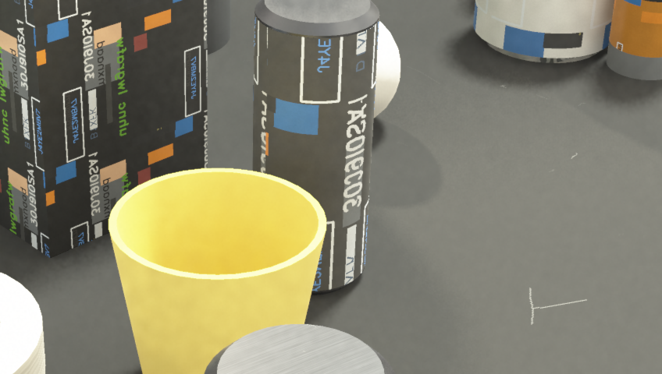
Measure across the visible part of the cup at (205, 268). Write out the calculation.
Real span ≈ 7.8 cm
Edge pixels: (122, 288), (322, 242)
Apparent span = √((322 - 122)² + (288 - 242)²) = 205 px
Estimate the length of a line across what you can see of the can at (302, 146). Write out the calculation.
Real span ≈ 5.2 cm
Edge pixels: (253, 146), (371, 148)
Apparent span = √((371 - 253)² + (148 - 146)²) = 118 px
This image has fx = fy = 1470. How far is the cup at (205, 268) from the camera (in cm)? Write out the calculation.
Depth = focal length · real span / apparent span = 1470 · 7.8 / 205 = 55.9 cm
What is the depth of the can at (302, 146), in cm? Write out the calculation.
Depth = focal length · real span / apparent span = 1470 · 5.2 / 118 = 64.8 cm
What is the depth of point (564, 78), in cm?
88.3
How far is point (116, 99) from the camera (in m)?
0.678
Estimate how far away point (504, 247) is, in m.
0.710
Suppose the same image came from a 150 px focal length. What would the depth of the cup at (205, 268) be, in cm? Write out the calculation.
Depth = focal length · real span / apparent span = 150 · 7.8 / 205 = 5.7 cm
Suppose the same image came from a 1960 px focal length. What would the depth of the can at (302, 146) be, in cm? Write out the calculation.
Depth = focal length · real span / apparent span = 1960 · 5.2 / 118 = 86.4 cm
